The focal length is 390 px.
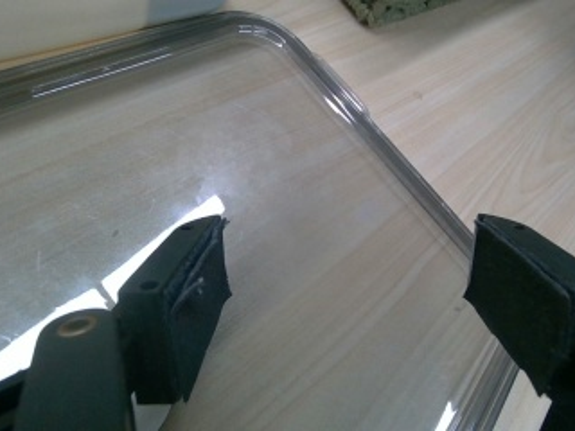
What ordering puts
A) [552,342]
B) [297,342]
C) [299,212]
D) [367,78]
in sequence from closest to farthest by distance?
[552,342]
[297,342]
[299,212]
[367,78]

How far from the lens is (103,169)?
134 millimetres

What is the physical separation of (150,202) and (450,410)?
133 mm

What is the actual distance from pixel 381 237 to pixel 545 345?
101mm

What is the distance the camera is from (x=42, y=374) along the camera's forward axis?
0.183 ft

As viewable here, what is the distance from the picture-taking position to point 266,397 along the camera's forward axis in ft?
0.402

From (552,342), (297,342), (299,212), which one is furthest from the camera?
(299,212)

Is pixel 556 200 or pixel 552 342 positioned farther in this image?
pixel 556 200

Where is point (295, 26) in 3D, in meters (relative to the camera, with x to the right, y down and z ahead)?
(0.004, -0.099, 0.202)

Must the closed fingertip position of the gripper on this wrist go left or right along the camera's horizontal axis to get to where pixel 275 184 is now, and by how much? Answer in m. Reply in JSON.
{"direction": "left", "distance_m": 0.022}

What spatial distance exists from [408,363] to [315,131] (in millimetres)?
104

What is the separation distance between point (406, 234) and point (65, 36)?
152mm

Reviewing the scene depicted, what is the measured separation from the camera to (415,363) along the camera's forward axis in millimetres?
145

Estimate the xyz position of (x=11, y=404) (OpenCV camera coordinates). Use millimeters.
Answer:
(-41, 28, 60)

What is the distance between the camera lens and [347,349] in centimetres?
13.8

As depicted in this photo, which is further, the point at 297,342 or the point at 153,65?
the point at 153,65

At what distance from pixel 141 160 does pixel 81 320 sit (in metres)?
0.083

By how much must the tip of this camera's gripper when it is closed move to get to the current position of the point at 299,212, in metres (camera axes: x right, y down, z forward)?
(-0.012, -0.008, 0.043)

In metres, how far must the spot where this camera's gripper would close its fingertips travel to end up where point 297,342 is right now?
0.045

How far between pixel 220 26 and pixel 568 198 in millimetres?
226

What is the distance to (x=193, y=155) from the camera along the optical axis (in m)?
0.148

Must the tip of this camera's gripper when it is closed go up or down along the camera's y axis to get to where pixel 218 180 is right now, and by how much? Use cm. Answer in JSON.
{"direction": "up", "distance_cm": 2.0}

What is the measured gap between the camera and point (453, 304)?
0.163 metres

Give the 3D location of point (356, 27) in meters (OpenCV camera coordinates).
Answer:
(0.040, -0.108, 0.220)

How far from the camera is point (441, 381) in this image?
5.75 inches

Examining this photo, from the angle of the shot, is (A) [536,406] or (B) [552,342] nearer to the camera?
(B) [552,342]

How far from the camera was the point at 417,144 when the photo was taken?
19.9 cm
